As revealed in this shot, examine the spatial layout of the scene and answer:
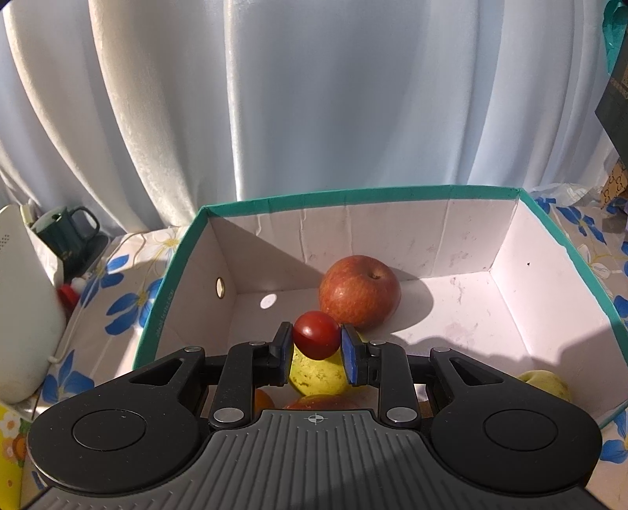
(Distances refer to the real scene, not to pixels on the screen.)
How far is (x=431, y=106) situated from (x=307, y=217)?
23.7 cm

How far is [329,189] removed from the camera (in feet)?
1.254

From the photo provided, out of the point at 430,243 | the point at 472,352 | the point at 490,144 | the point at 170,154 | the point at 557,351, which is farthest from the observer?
the point at 490,144

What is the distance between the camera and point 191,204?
359mm

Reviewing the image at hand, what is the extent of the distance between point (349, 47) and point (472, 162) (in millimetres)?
248

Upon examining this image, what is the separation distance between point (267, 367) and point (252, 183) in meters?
0.289

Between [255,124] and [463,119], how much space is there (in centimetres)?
26.8

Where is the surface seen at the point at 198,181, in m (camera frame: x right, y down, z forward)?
(-0.147, -0.099, 0.343)

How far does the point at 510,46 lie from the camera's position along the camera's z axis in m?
0.238

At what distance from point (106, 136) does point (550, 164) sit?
2.264 feet

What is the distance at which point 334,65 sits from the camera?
0.879 feet

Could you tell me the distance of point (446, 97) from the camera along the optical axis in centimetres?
30.3

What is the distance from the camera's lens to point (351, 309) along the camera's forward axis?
217 millimetres

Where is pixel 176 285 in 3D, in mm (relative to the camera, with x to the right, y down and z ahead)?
(-90, 17, 176)

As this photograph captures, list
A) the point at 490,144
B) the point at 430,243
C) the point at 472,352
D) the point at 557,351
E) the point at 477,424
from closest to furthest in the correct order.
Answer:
the point at 477,424, the point at 557,351, the point at 472,352, the point at 430,243, the point at 490,144

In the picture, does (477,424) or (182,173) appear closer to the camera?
(477,424)

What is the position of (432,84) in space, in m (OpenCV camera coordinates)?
(0.145, -0.215, 0.293)

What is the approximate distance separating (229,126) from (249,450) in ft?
1.063

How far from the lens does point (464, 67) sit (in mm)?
270

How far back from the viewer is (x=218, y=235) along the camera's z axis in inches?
9.45

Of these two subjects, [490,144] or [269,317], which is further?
[490,144]

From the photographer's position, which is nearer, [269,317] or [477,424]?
[477,424]

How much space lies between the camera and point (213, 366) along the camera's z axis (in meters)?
0.088
